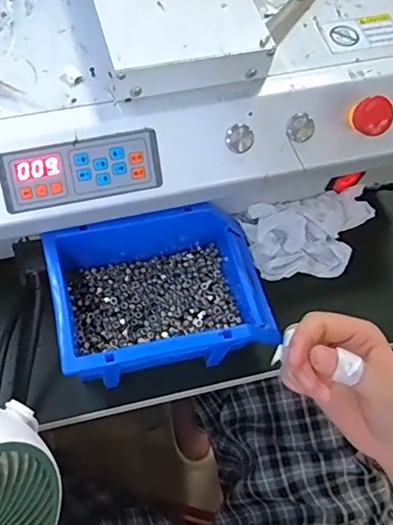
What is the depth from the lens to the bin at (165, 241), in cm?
41.9
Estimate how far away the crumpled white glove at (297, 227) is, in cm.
46.4
